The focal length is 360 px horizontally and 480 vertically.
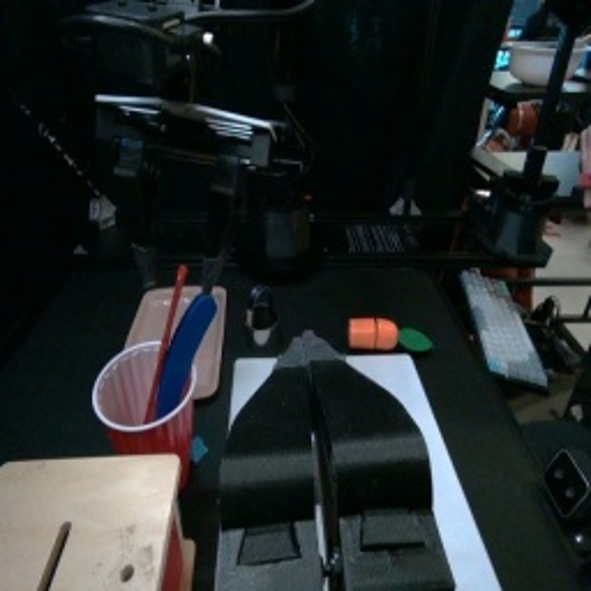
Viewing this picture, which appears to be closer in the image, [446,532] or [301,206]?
[446,532]

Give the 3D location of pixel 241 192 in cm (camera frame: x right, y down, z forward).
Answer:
(-4.8, -7.1, 30.9)

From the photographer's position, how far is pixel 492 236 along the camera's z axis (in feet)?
2.521

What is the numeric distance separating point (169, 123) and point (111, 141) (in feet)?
0.163

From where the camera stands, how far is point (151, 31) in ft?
0.739

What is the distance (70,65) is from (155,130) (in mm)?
666

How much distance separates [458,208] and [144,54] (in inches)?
37.35

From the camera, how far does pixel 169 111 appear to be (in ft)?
0.951

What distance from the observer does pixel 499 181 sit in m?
0.755

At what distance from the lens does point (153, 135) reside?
29.6 cm

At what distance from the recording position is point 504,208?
0.741 metres

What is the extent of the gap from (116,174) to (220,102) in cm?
64.8

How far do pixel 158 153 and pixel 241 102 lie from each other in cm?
62.5

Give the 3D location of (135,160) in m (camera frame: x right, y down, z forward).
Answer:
(-0.131, -0.086, 0.288)

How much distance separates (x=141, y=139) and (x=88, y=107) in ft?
2.203

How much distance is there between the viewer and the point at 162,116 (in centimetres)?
29.1

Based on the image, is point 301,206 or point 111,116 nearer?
point 111,116

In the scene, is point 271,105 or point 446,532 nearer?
point 446,532

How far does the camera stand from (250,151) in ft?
0.993

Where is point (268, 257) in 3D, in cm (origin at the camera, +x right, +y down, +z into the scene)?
(-5.5, -6.8, 73.3)

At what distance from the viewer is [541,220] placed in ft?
2.387
